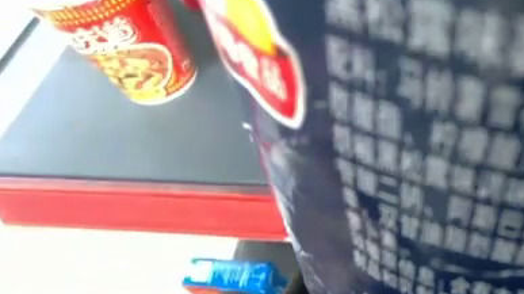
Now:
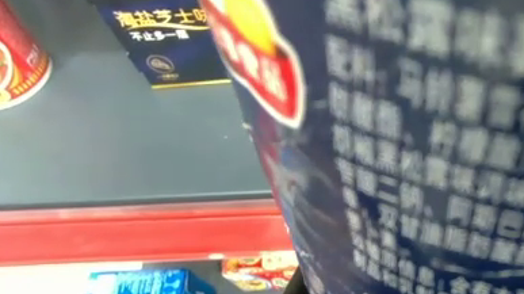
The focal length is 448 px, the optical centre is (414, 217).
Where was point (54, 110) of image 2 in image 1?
[196, 106]
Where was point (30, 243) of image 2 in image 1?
[165, 213]
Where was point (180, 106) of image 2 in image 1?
hidden
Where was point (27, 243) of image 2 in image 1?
[163, 213]
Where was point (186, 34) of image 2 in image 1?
hidden
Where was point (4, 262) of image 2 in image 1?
[143, 228]
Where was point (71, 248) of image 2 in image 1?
[195, 221]
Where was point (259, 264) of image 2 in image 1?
hidden
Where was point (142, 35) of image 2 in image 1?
hidden
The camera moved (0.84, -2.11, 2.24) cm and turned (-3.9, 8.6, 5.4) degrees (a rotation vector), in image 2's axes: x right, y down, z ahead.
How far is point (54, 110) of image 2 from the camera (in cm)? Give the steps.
Same point in image 1: (196, 106)
Lens distortion: too large to triangulate
Depth ≈ 30.7 cm
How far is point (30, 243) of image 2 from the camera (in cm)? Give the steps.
Same point in image 1: (165, 213)
Lens distortion: too large to triangulate
Depth ≈ 28.1 cm
